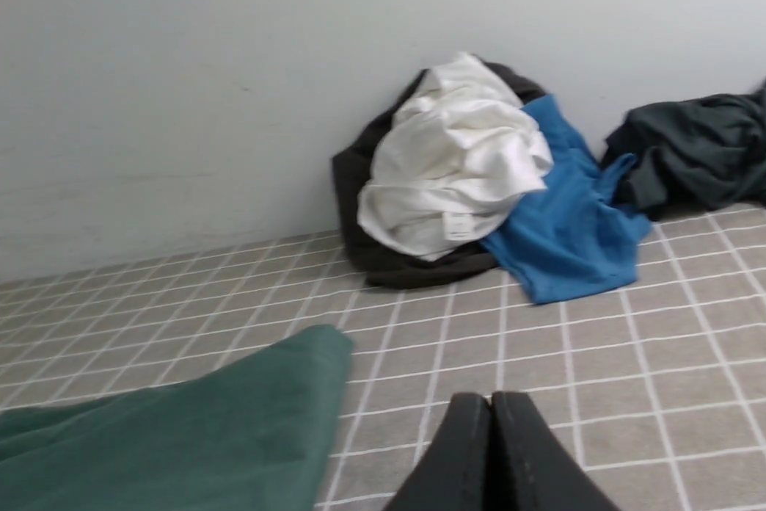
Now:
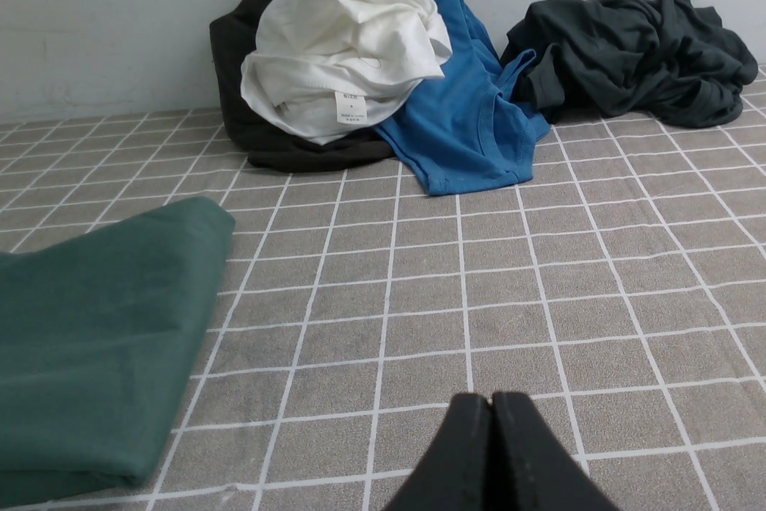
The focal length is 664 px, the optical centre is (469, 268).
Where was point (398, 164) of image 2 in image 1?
[503, 273]
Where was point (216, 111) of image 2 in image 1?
[336, 234]
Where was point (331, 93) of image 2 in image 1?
[440, 214]
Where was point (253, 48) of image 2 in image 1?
[369, 177]
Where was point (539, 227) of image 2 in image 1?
[648, 332]
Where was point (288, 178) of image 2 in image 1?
[402, 295]
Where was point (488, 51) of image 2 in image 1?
[587, 158]
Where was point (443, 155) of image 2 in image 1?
[547, 262]
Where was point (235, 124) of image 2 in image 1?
[353, 247]
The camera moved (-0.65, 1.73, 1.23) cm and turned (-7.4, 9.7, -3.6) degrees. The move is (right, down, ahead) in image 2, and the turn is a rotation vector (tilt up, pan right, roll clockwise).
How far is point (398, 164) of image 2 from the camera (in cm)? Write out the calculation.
In image 1: (503, 273)
Lens distortion: small
Without the rotation = (503, 273) rotated by (7.4, -9.7, 3.6) degrees = (392, 185)
Parallax in y = 185 - 164 = 21 px
Pixels from centre = 185 - 268 = -83 px
Depth = (focal length * move down - pixels from centre * move ahead) / parallax = (664 * 1.73 - (-83) * 1.23) / 21 = (1148.72 - (-102.09)) / 21 = 1250.81 / 21 = 59.6 cm
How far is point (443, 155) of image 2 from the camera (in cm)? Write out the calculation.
In image 1: (547, 262)
Lens distortion: small
Without the rotation = (547, 262) rotated by (7.4, -9.7, 3.6) degrees = (437, 177)
Parallax in y = 177 - 155 = 22 px
Pixels from centre = 177 - 268 = -91 px
Depth = (focal length * move down - pixels from centre * move ahead) / parallax = (664 * 1.73 - (-91) * 1.23) / 22 = (1148.72 - (-111.93)) / 22 = 1260.65 / 22 = 57.3 cm
